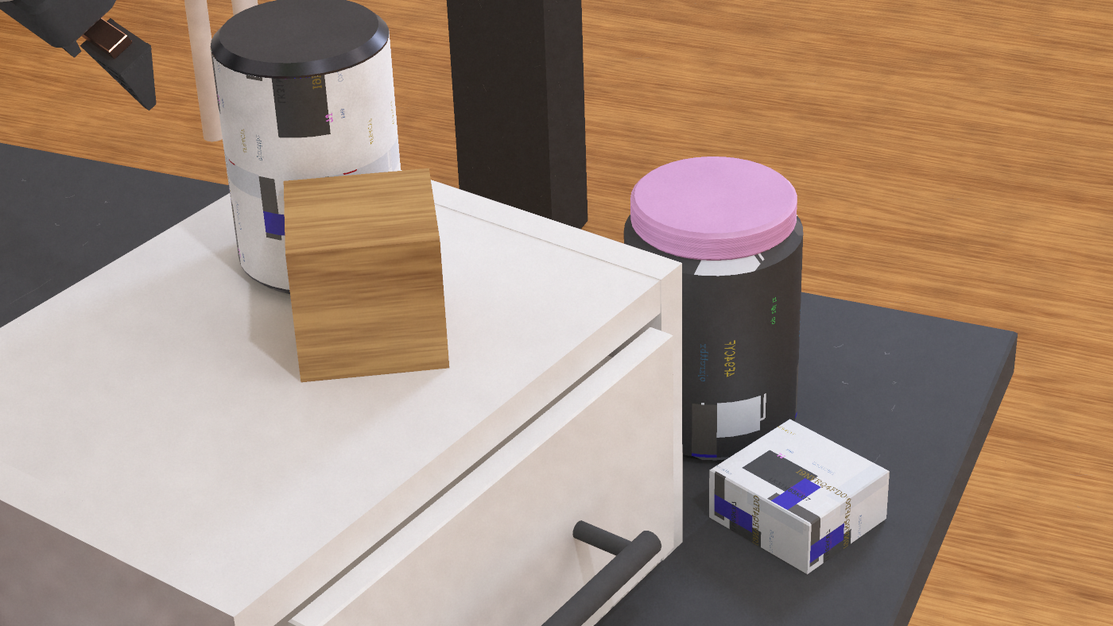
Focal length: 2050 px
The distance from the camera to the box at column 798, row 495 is 956 mm.
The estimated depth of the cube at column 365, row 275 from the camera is 804 mm.
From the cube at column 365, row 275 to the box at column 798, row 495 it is 262 mm.
